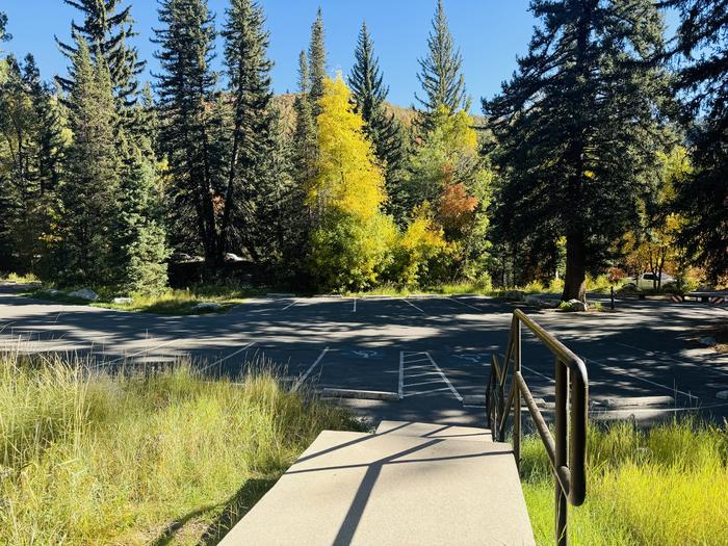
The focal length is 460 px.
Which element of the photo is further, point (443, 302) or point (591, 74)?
point (443, 302)

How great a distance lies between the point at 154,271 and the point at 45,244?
62.0 feet

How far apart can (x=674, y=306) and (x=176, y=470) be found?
28.4m

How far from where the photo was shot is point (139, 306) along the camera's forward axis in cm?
2358

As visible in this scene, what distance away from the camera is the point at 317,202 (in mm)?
32531

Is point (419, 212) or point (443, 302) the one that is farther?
point (419, 212)

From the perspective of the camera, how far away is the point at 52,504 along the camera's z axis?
118 inches

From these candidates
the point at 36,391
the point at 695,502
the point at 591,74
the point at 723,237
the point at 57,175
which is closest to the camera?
the point at 695,502

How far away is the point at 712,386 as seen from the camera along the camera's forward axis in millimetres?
9859

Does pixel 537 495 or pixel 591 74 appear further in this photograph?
pixel 591 74

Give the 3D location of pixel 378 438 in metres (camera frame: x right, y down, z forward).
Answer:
(0.11, 1.32, 3.68)

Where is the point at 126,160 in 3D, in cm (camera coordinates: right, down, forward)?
(-1667, -788, 3238)

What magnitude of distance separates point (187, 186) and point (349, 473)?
38.6 m

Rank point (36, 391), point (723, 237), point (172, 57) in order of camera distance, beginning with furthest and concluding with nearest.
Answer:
1. point (172, 57)
2. point (723, 237)
3. point (36, 391)

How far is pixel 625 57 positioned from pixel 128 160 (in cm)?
2953

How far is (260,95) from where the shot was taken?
37.2 meters

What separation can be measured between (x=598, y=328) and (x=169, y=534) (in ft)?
58.9

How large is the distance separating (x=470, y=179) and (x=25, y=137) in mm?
49679

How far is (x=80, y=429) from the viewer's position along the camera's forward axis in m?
4.33

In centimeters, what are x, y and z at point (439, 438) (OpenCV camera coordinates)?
(62, 135, 378)

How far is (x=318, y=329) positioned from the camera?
57.0 feet

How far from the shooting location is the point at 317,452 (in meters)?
3.30

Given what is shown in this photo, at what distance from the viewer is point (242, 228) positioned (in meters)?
39.7
